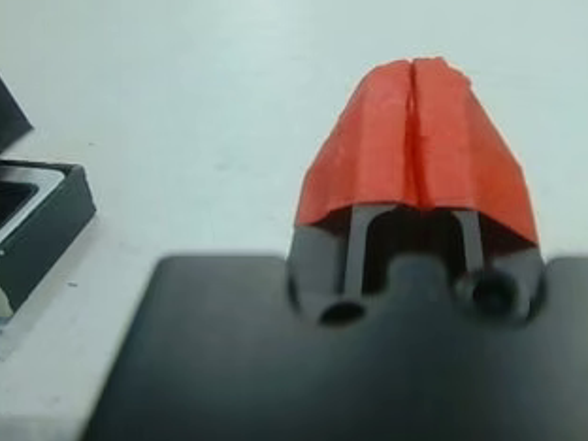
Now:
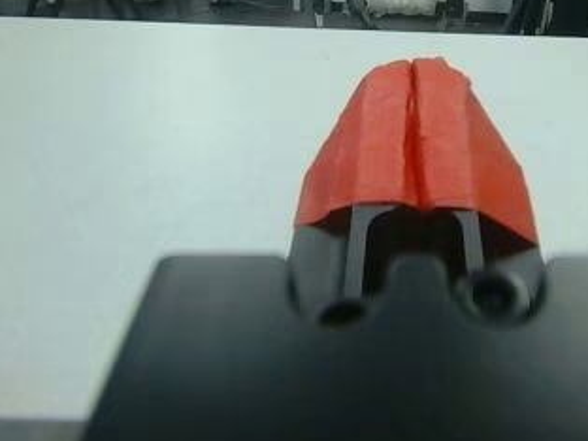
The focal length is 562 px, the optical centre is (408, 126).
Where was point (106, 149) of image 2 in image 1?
[190, 12]
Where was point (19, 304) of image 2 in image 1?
[119, 130]
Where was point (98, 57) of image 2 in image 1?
out of view
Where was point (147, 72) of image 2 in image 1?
out of view
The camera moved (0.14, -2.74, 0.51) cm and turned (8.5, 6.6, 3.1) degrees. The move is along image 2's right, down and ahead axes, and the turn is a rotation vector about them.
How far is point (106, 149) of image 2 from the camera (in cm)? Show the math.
In image 1: (190, 12)
Lens distortion: small
With the camera's turn undone = (190, 12) rotated by (-8.5, -6.6, -3.1) degrees = (112, 107)
Disparity in y = 107 - 149 = -42 px
Pixels from centre = 107 - 126 = -19 px
Depth = (focal length * move down - pixels from centre * move ahead) / disparity = (562 * (-2.74) - (-19) * 0.51) / (-42) = (-1539.88 - (-9.69)) / (-42) = -1530.19 / (-42) = 36.4 cm
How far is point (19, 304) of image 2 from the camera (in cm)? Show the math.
In image 1: (119, 130)
Lens distortion: small
With the camera's turn undone = (119, 130) rotated by (-8.5, -6.6, -3.1) degrees = (29, 236)
Disparity in y = 236 - 304 = -68 px
Pixels from centre = 236 - 126 = 110 px
Depth = (focal length * move down - pixels from centre * move ahead) / disparity = (562 * (-2.74) - 110 * 0.51) / (-68) = (-1539.88 - 56.1) / (-68) = -1595.98 / (-68) = 23.5 cm
